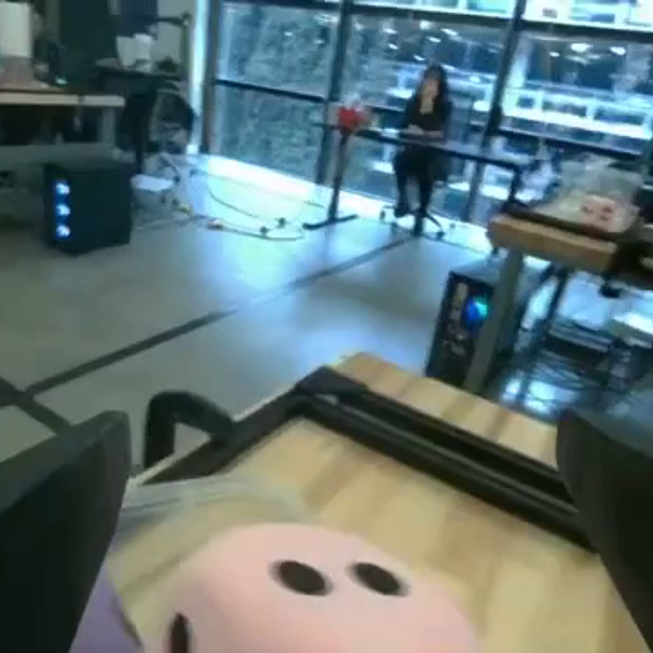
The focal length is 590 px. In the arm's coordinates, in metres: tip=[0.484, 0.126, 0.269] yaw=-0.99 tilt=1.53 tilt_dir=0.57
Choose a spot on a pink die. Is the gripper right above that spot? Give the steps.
Pink die: at (296, 586)
Going straight down, the gripper lands: below the picture
Gap right in the picture ≈ -0.002 m
Gap up in the picture ≈ 0.028 m
Picture right, in the arm's axes = (cos(yaw), sin(yaw)) = (cos(-0.99), sin(-0.99)) = (0.549, -0.836)
Picture up, in the arm's axes = (-sin(yaw), cos(yaw)) = (0.836, 0.549)
Move = gap right × picture right + gap up × picture up = -0.002 × (0.549, -0.836) + 0.028 × (0.836, 0.549) = (0.022, 0.017) m
Goal = tip + move = (0.484, 0.126) + (0.022, 0.017) = (0.506, 0.143) m
Distance to move = √(0.022² + 0.017²) = 0.028 m
Lined up (within 0.02 m)? 0.028 ≥ 0.02, so no
